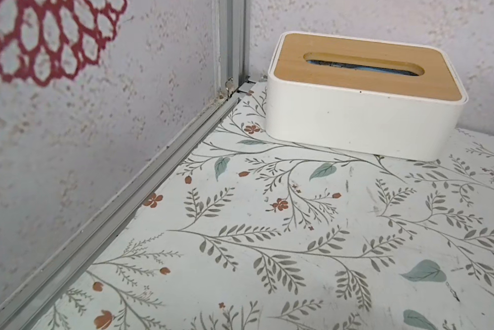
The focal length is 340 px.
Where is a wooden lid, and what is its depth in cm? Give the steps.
Position in the image: (416, 59)
Edge pixels: (279, 54), (453, 76)
Size in the image = sqrt((453 - 279)^2 + (76 - 54)^2) = 175 px
True size ≈ 17.0 cm
Distance from the camera = focal length * true size / size in the image = 340 * 17.0 / 175 = 33.0 cm
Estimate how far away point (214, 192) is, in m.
0.291
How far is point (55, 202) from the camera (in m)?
0.284
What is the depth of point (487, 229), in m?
0.266
